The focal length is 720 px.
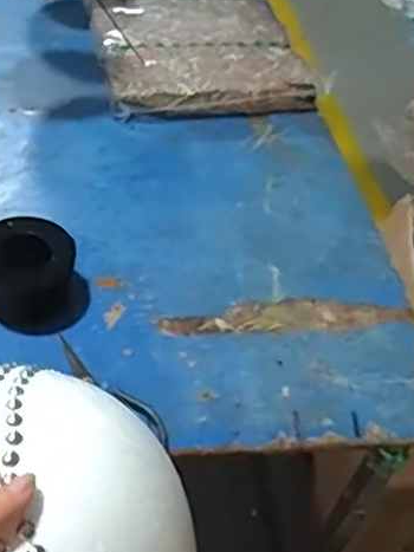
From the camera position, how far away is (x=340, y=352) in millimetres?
883

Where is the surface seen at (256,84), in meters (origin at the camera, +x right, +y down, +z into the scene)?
(0.084, -0.327, 1.215)

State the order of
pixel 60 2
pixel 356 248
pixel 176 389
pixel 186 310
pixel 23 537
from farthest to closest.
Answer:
pixel 60 2
pixel 356 248
pixel 186 310
pixel 176 389
pixel 23 537

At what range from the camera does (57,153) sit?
109.1cm

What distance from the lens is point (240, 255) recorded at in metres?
0.976

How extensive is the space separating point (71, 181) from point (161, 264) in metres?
0.212

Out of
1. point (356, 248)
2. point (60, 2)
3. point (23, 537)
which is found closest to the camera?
point (23, 537)

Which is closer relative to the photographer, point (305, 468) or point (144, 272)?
point (144, 272)

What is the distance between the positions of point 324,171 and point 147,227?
324 millimetres

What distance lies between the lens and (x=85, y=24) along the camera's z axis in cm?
141.5

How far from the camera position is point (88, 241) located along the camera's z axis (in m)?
0.953

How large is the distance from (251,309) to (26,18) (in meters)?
0.872

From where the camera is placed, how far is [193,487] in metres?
1.551

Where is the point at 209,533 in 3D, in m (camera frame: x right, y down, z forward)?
(0.004, 0.528, 1.541)

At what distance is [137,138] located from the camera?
115.1 cm

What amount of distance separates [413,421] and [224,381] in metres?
0.213

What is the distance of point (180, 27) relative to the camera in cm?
133.4

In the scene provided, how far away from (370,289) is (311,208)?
0.562ft

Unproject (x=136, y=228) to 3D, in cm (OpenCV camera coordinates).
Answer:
(-9.7, -6.5, 98.8)

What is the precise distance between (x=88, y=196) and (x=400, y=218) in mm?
508

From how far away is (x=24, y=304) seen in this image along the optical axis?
82.0cm

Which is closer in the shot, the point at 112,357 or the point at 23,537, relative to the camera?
the point at 23,537
